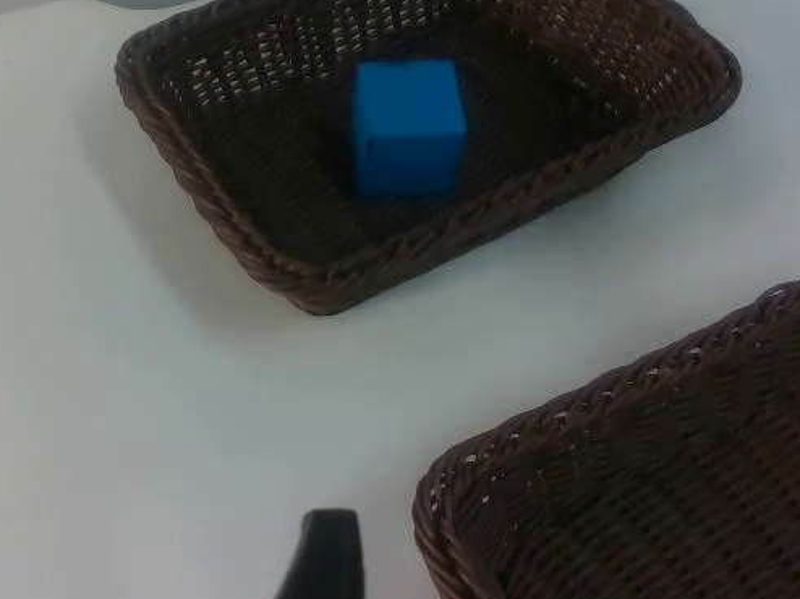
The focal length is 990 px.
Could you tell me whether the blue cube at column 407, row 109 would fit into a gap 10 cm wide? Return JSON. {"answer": true}
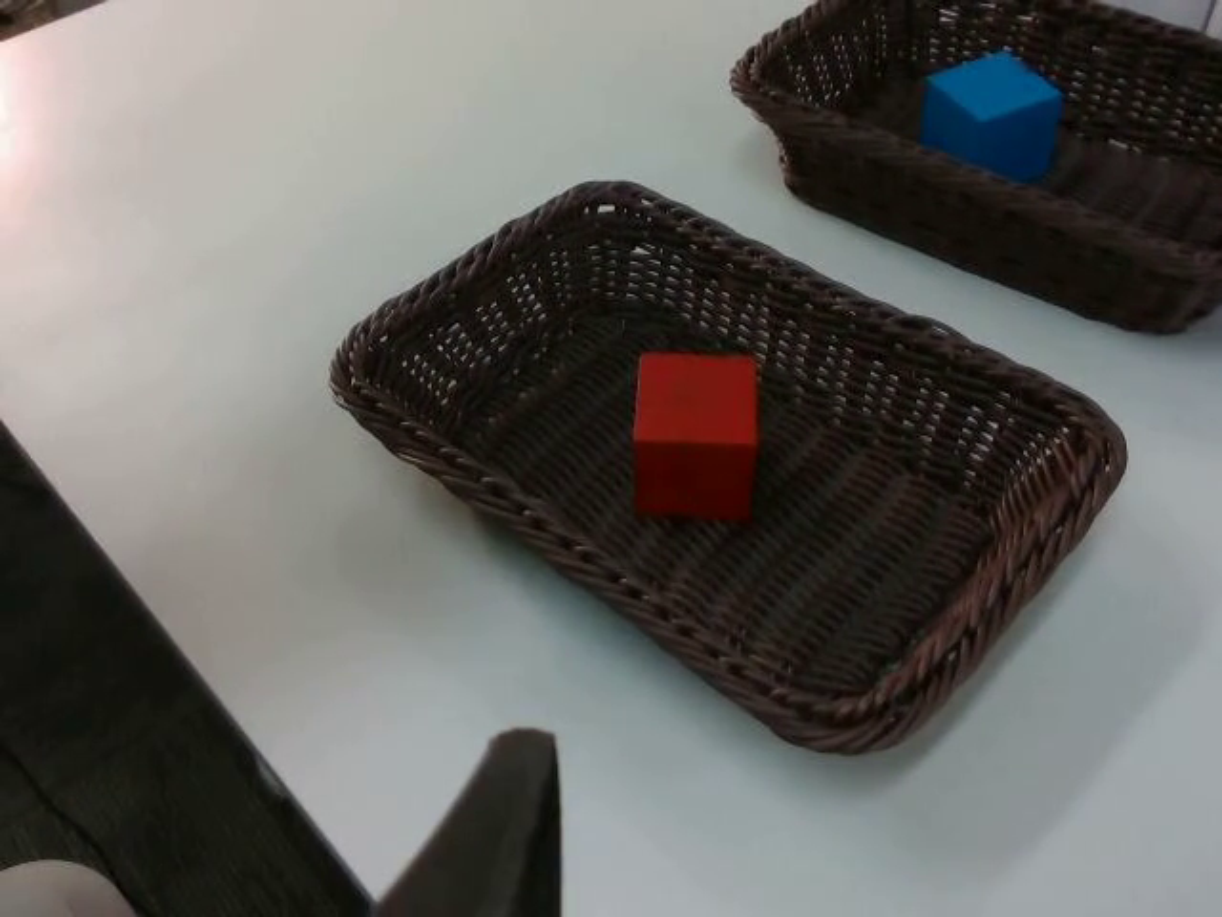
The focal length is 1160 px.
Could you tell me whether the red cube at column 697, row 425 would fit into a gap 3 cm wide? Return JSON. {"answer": false}
